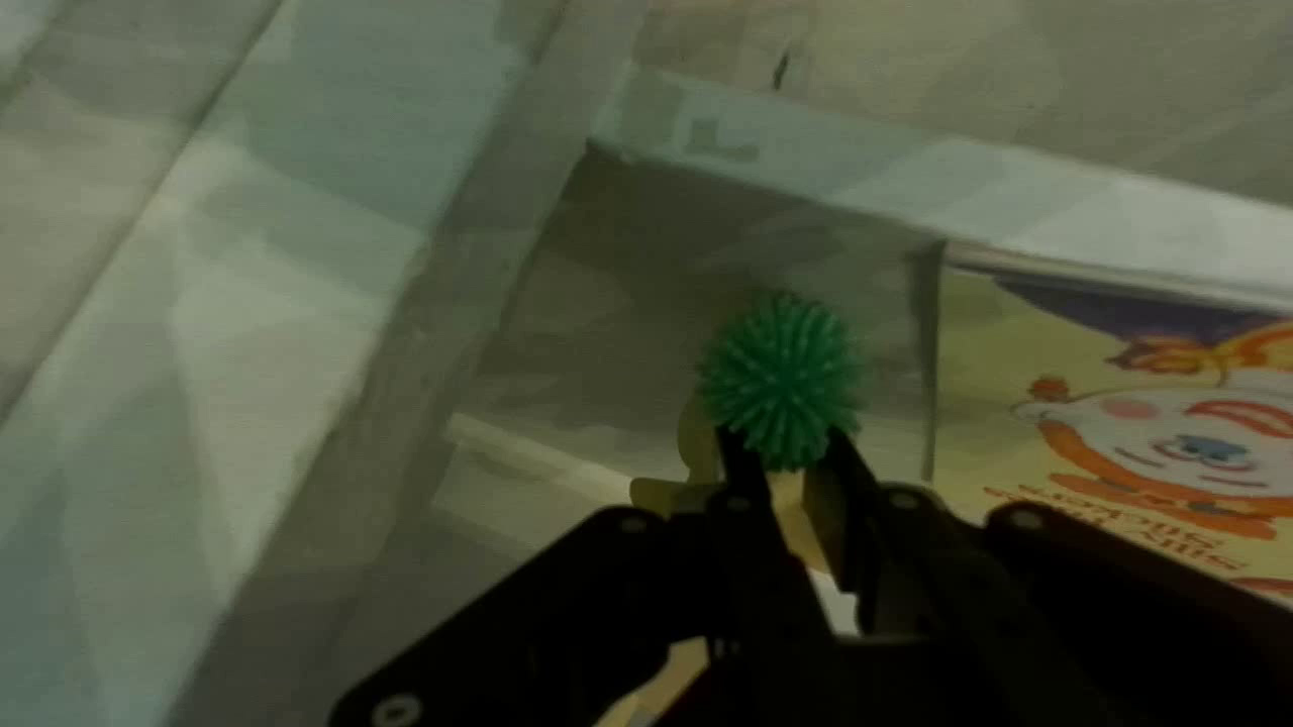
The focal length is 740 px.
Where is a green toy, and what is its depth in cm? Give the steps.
Location: (783, 370)
Edges: (729, 428), (849, 332)
Apparent size = √((849 - 729)² + (428 - 332)²) = 154 px
Real size ≈ 3.3 cm
Distance = focal length · real size / apparent size = 740 · 3.3 / 154 = 15.9 cm
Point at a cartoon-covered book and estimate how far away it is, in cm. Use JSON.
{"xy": [1115, 385], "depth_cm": 14.6}
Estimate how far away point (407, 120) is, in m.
0.10
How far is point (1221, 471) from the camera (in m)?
0.16
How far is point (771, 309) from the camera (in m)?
0.16
